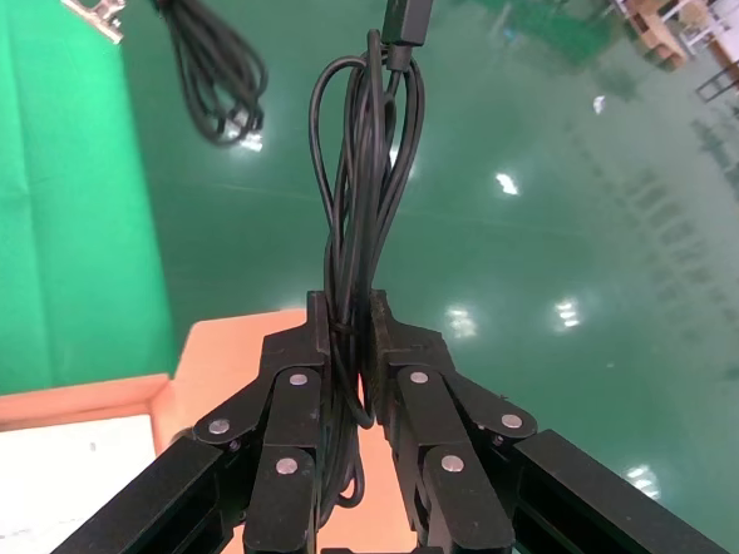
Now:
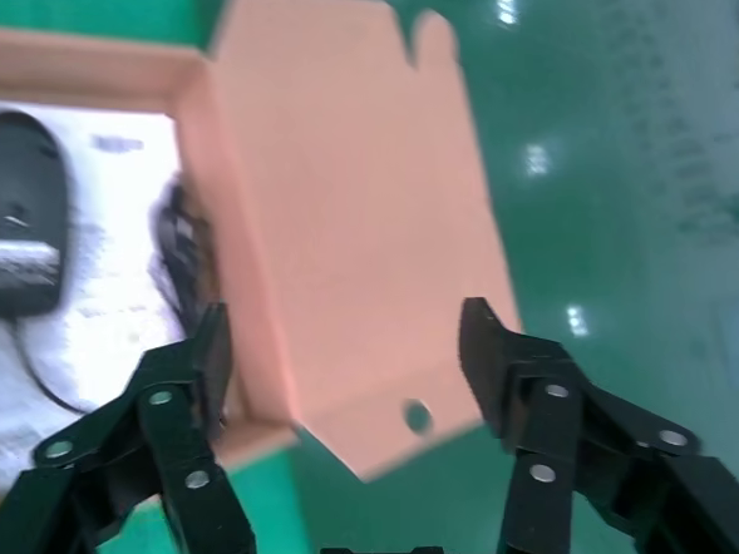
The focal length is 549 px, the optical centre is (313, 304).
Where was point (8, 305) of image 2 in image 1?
out of view
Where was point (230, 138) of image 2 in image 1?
hidden
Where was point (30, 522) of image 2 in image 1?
on the gripper
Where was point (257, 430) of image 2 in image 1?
out of view
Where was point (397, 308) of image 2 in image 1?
out of view
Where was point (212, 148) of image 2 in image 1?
hidden
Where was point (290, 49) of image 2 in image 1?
[238, 360]
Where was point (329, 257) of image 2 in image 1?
hidden
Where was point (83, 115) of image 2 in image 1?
[82, 431]
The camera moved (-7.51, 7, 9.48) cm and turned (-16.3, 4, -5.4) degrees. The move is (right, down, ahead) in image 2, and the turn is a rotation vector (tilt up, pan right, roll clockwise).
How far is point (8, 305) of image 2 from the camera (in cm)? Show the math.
Same point in image 1: out of view, so can't triangulate
Depth by eye ≈ 27.3 cm
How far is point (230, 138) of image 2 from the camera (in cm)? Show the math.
Same point in image 1: hidden, so can't triangulate
Depth by eye ≈ 30.1 cm
